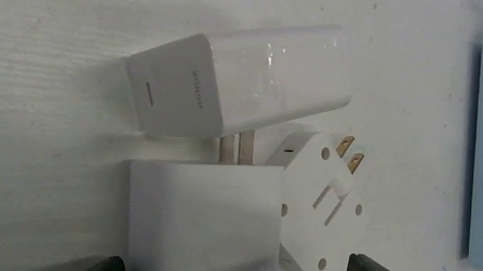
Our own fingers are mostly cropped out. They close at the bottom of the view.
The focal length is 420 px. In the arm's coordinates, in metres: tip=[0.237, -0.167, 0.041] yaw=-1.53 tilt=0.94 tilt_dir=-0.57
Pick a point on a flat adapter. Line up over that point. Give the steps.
Flat adapter: pixel (323, 204)
Where the gripper would land: (233, 259)
Error right in the picture ≈ 0.065 m
Error up in the picture ≈ 0.012 m
Picture right, in the arm's axes = (cos(yaw), sin(yaw)) = (cos(-1.53), sin(-1.53)) = (0.041, -0.999)
Picture up, in the arm's axes = (-sin(yaw), cos(yaw)) = (0.999, 0.041)
Move = error right × picture right + error up × picture up = 0.065 × (0.041, -0.999) + 0.012 × (0.999, 0.041) = (0.015, -0.064) m
Goal = tip + move = (0.237, -0.167) + (0.015, -0.064) = (0.252, -0.231) m
Distance to move = √(0.015² + (-0.064)²) = 0.066 m
Already lined up (within 0.02 m)? 0.066 ≥ 0.02, so no
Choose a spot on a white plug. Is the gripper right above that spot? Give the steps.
White plug: pixel (200, 242)
Where the gripper would land: (233, 259)
Error right in the picture ≈ -0.013 m
Error up in the picture ≈ 0.009 m
Picture right, in the arm's axes = (cos(yaw), sin(yaw)) = (cos(-1.53), sin(-1.53)) = (0.041, -0.999)
Picture up, in the arm's axes = (-sin(yaw), cos(yaw)) = (0.999, 0.041)
Move = error right × picture right + error up × picture up = -0.013 × (0.041, -0.999) + 0.009 × (0.999, 0.041) = (0.008, 0.013) m
Goal = tip + move = (0.237, -0.167) + (0.008, 0.013) = (0.245, -0.154) m
Distance to move = √(0.008² + 0.013²) = 0.015 m
Lined up (within 0.02 m)? 0.015 < 0.02, so yes
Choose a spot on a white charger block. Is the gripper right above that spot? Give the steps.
White charger block: pixel (237, 80)
Where the gripper would land: (233, 259)
Error right in the picture ≈ -0.016 m
Error up in the picture ≈ 0.058 m
Picture right, in the arm's axes = (cos(yaw), sin(yaw)) = (cos(-1.53), sin(-1.53)) = (0.041, -0.999)
Picture up, in the arm's axes = (-sin(yaw), cos(yaw)) = (0.999, 0.041)
Move = error right × picture right + error up × picture up = -0.016 × (0.041, -0.999) + 0.058 × (0.999, 0.041) = (0.057, 0.018) m
Goal = tip + move = (0.237, -0.167) + (0.057, 0.018) = (0.294, -0.149) m
Distance to move = √(0.057² + 0.018²) = 0.060 m
Lined up (within 0.02 m)? 0.060 ≥ 0.02, so no
